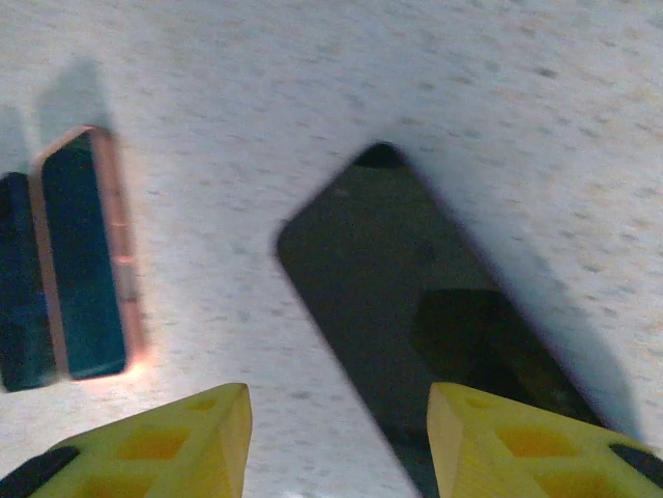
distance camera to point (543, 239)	13.7 cm
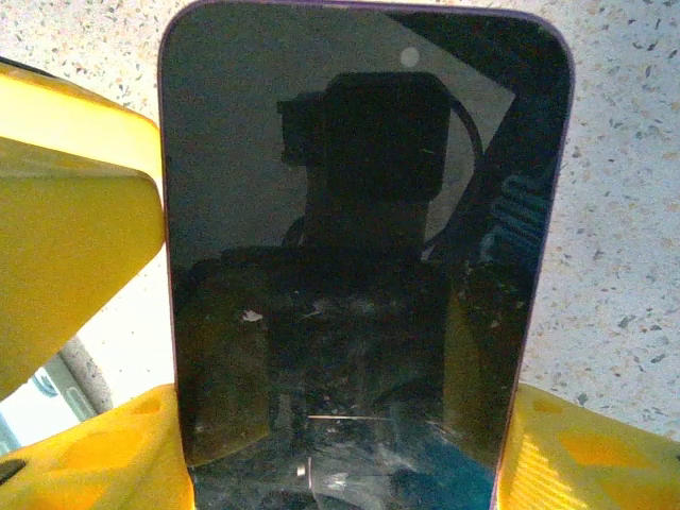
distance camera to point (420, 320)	8.1 cm
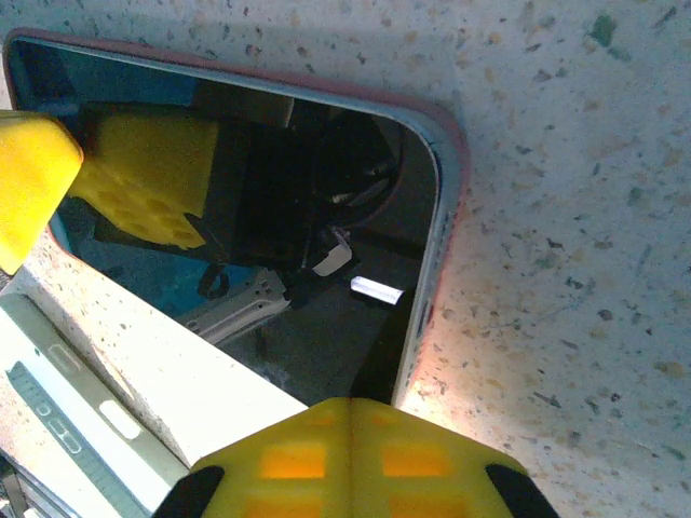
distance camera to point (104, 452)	22.8 cm
